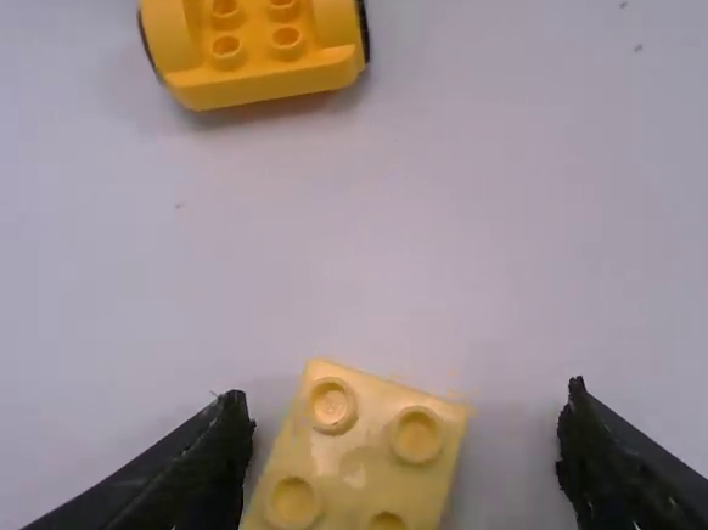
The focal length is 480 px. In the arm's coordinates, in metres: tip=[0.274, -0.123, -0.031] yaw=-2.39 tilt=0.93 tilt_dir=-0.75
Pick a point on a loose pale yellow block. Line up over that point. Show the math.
Loose pale yellow block: at (359, 455)
Where the gripper would land: (402, 418)
Error right in the image ≈ -0.007 m
Error up in the image ≈ -0.007 m
Image right, in the arm's axes = (cos(yaw), sin(yaw)) = (cos(-2.39), sin(-2.39)) = (-0.731, -0.683)
Image up, in the arm's axes = (-sin(yaw), cos(yaw)) = (0.683, -0.731)
Move = error right · image right + error up · image up = -0.007 · (-0.731, -0.683) + (-0.007) · (0.683, -0.731) = (0.000, 0.010) m
Target = tip + move = (0.274, -0.123) + (0.000, 0.010) = (0.274, -0.113) m
Length of the move = √(0.000² + 0.010²) = 0.010 m
Lined up to begin with (within 0.02 m)? 0.010 < 0.02, so yes
